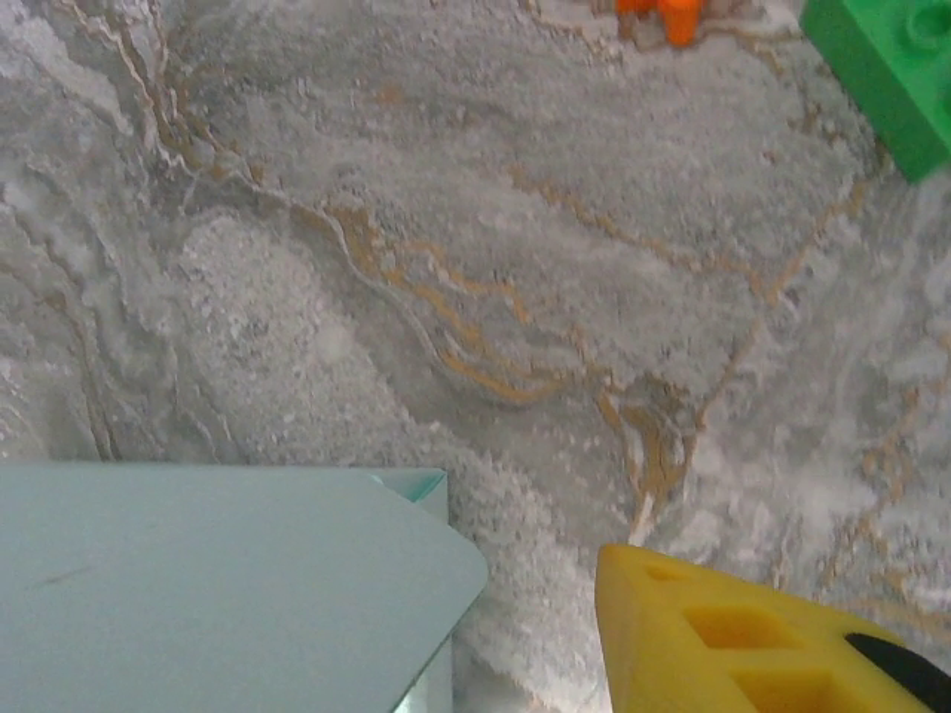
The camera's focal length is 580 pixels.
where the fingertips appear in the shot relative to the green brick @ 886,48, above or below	below
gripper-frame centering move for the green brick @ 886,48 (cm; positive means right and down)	8.1, -7.9
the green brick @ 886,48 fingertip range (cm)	12.8
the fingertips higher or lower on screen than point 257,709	higher
